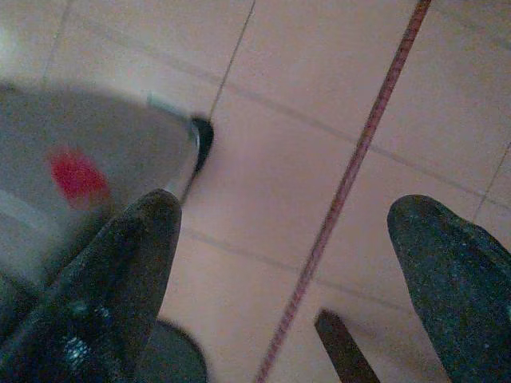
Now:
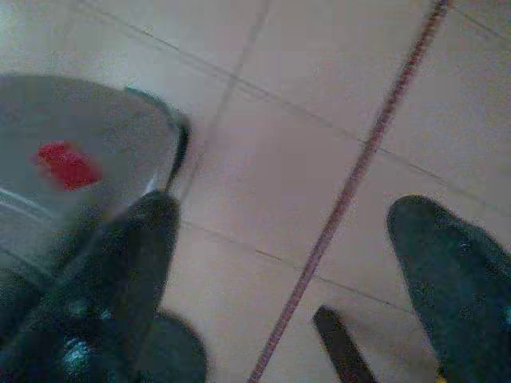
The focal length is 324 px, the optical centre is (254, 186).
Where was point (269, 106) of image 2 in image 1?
[260, 107]
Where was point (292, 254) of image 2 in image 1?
[290, 256]
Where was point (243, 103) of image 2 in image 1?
[234, 105]
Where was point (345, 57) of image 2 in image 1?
[334, 56]
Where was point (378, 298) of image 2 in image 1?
[379, 298]
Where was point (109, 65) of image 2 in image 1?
[100, 73]
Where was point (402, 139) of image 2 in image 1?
[396, 135]
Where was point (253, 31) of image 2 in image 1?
[241, 34]
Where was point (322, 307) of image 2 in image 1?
[323, 310]
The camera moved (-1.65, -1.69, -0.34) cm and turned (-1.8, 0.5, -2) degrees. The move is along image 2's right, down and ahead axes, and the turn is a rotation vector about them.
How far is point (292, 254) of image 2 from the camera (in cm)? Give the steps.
Match in image 1: (290, 256)
Lens distortion: small
With the camera's turn undone = (290, 256) rotated by (1.8, -0.5, 2) degrees = (285, 247)
Parallax in x = 285 - 292 = -7 px, too small to triangulate
Depth ≈ 68.5 cm
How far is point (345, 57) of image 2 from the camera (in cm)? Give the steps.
Match in image 1: (334, 56)
Lens distortion: small
With the camera's turn undone = (334, 56) rotated by (1.8, -0.5, 2) degrees = (337, 47)
Parallax in y = 47 - 57 = -10 px
Pixels from centre = 47 - 186 = -139 px
Depth = (focal length * move down - pixels from centre * move ahead) / parallax = (324 * (-1.69) - (-139) * (-0.34)) / (-10) = (-547.56 - 47.26) / (-10) = -594.82 / (-10) = 59.5 cm
